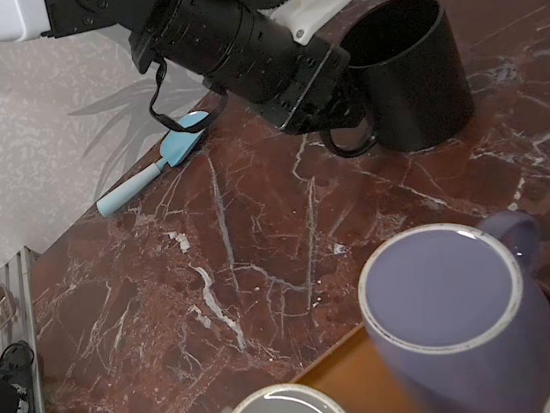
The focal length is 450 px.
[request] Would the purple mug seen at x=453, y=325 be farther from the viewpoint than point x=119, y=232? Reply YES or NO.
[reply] NO
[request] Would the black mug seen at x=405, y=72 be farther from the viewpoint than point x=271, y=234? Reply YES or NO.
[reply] NO
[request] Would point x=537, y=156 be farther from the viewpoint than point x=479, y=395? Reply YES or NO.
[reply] YES
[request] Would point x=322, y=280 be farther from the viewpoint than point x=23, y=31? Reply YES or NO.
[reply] YES
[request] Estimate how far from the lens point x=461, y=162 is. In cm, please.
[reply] 43.5
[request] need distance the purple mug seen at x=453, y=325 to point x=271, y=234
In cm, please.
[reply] 23.3
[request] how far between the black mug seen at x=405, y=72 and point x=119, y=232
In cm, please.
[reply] 38.9
